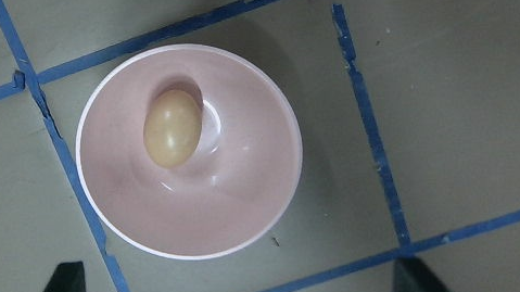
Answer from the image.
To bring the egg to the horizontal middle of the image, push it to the right.
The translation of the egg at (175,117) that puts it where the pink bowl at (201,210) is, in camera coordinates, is 1.9 cm to the right, 7.0 cm down and 1.2 cm forward.
